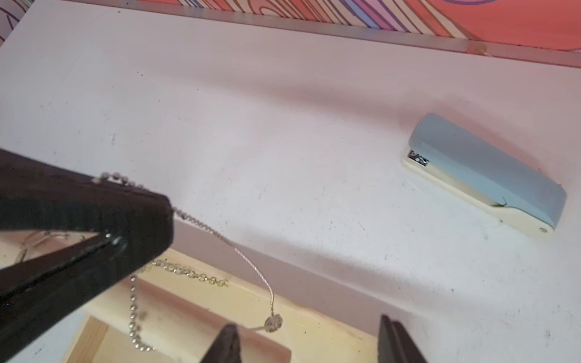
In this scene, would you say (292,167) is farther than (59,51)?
No

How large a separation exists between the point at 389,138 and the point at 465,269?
15.1 cm

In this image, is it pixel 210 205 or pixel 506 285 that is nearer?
pixel 506 285

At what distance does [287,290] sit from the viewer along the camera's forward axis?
0.378 metres

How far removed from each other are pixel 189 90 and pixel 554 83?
18.10 inches

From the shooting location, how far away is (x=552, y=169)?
0.352m

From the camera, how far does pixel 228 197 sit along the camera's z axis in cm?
42.6

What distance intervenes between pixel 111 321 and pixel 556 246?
372mm

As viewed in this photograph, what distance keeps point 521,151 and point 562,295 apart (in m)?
0.136

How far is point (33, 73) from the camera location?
574mm

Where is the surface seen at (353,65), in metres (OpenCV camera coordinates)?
(0.083, -0.143, 0.447)

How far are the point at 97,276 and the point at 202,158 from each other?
345 millimetres

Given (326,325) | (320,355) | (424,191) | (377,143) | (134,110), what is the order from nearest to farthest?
(326,325)
(320,355)
(424,191)
(377,143)
(134,110)

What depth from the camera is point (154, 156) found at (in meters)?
0.468

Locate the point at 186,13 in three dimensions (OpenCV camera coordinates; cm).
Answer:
(-17.1, -25.9, 56.8)

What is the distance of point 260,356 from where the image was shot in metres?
0.128

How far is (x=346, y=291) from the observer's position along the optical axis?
0.364 meters

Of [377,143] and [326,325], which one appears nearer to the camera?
[326,325]

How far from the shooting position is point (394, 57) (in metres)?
0.438

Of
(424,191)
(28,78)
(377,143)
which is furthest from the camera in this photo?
(28,78)

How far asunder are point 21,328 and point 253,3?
1.667 ft

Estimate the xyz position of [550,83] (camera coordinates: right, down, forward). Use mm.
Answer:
(300, -105, 380)

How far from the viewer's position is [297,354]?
355 millimetres
